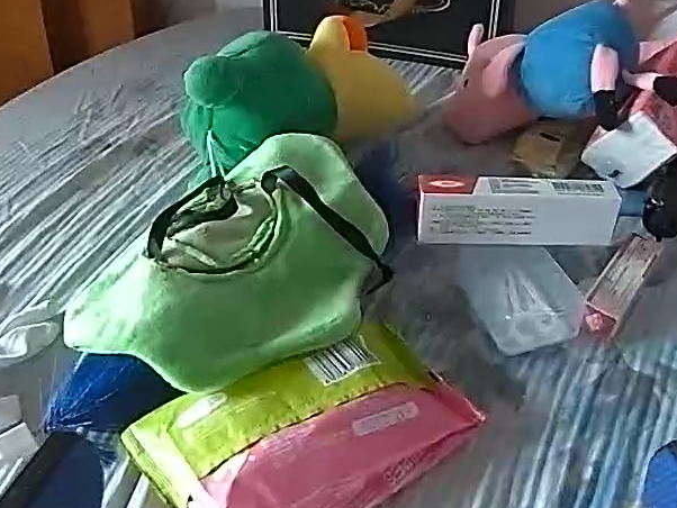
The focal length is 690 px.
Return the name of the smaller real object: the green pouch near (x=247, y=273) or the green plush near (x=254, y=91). The green plush
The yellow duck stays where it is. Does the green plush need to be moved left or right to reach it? Right
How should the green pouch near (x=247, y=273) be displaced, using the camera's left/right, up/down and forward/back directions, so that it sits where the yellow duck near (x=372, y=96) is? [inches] 2.9 inches right, 5.4 inches up and 5.8 inches forward
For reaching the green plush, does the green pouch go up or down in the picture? Up
